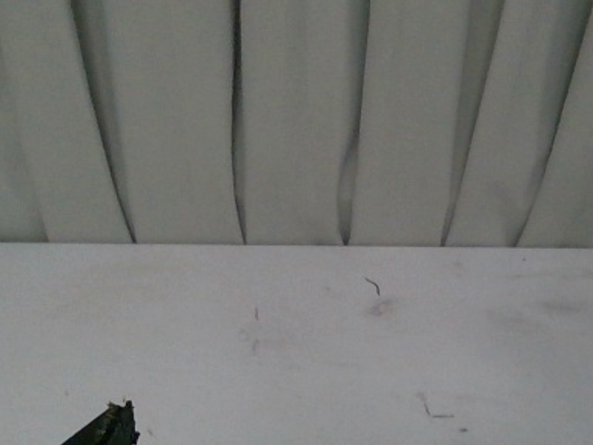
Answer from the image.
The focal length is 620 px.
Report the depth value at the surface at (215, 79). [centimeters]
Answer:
59 centimeters
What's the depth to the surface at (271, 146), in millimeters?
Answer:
627 millimeters
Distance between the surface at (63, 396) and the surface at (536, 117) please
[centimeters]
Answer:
50 centimeters
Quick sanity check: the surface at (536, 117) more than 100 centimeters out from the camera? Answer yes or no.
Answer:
No
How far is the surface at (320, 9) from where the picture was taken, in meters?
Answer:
0.56 meters
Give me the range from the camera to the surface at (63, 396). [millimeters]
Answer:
476 millimeters
